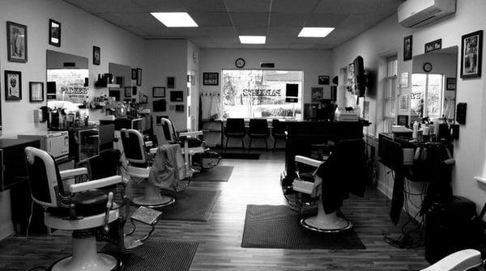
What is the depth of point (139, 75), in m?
8.852
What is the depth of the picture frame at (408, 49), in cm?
545.5
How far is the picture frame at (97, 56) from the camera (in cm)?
655.1
